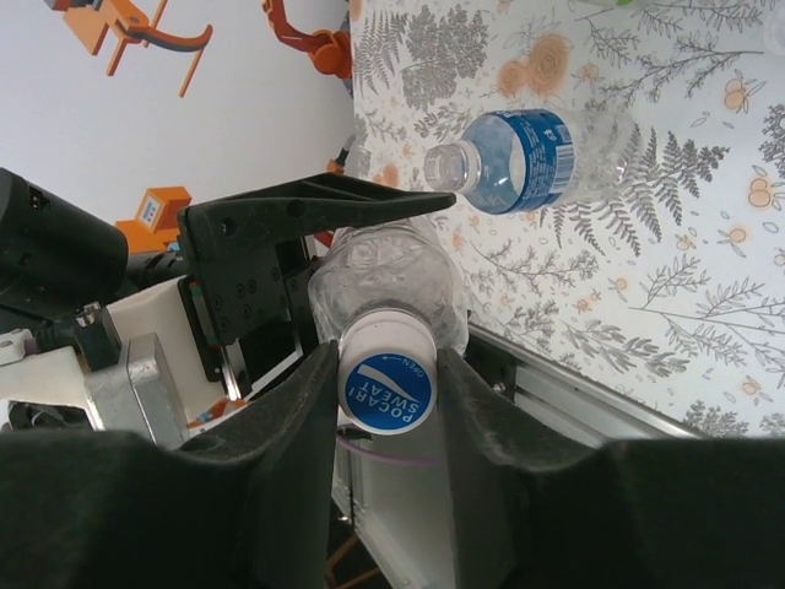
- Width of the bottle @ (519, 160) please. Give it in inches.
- About 2.3 inches.
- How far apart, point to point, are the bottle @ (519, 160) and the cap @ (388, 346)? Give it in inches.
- About 7.4 inches.
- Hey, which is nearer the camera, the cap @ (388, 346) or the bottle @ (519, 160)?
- The cap.
